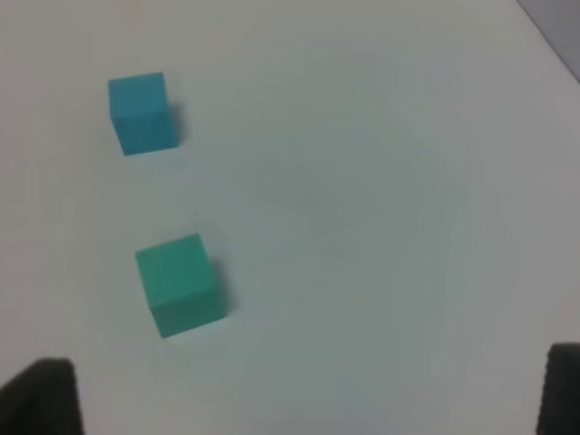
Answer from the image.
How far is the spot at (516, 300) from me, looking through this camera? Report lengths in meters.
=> 0.39 m
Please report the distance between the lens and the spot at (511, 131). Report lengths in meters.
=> 0.47 m
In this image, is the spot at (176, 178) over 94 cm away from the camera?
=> Nope
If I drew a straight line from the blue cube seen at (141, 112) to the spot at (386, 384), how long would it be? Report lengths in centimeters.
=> 23 cm
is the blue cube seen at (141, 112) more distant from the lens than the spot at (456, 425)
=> Yep
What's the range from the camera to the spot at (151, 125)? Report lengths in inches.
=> 17 in
